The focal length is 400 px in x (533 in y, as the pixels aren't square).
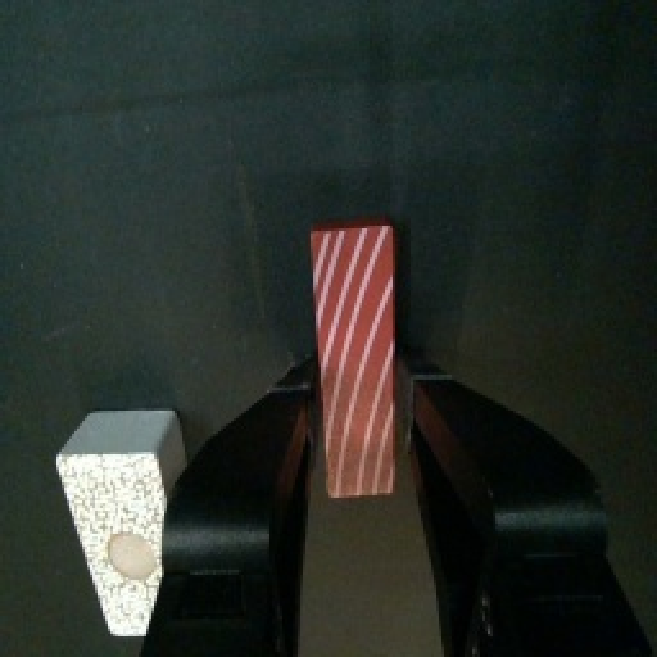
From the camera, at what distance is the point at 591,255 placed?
0.119 metres

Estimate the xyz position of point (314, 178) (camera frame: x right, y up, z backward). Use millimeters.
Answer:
(-5, 33, -120)

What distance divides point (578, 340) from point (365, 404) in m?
0.069

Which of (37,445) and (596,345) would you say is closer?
(596,345)

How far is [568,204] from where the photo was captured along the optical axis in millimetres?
115

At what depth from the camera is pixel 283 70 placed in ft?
0.365

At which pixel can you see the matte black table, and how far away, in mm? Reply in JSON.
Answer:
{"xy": [155, 157], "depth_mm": 122}

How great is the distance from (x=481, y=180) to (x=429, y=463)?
6.3 centimetres

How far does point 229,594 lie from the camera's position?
6.8cm

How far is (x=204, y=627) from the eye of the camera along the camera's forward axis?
0.065 m

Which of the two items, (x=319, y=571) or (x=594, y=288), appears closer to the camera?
(x=594, y=288)

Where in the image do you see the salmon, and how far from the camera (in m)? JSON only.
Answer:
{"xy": [355, 347], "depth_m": 0.127}

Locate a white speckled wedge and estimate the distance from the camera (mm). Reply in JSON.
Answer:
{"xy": [121, 501], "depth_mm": 136}

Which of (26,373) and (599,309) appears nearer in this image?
(599,309)

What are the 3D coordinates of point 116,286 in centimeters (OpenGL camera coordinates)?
(-7.3, 1.0, -13.7)

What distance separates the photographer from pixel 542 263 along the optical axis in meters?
0.121

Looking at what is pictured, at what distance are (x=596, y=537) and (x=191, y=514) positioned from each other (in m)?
0.072

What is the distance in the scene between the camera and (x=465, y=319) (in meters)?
0.128

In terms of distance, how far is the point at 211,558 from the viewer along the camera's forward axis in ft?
0.230

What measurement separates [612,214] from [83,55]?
156mm
